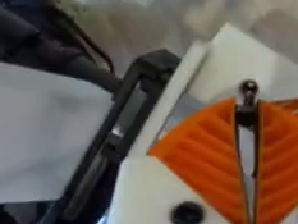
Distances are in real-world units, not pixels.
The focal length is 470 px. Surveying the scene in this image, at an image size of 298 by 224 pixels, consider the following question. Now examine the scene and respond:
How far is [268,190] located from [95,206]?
0.400 feet

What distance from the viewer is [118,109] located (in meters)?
0.223

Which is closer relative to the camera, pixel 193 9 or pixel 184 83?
pixel 184 83

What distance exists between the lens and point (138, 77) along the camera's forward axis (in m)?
0.220

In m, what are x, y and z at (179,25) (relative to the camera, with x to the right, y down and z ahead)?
(0.026, -0.075, 0.401)

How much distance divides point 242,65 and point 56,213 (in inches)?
4.46

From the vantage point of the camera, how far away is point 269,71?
21.7 cm

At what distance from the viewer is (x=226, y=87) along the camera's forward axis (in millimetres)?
219

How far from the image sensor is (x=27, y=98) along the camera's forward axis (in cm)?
19.4

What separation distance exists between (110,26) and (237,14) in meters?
0.113

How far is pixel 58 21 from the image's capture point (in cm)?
42.7

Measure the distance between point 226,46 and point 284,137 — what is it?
6.6 centimetres

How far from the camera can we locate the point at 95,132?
0.750 ft

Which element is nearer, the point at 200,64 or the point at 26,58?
the point at 200,64

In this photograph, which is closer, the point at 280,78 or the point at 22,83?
the point at 22,83

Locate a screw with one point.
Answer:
(247,96)

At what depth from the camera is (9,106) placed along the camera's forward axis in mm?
190

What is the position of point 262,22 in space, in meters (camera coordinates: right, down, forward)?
(0.093, -0.074, 0.376)
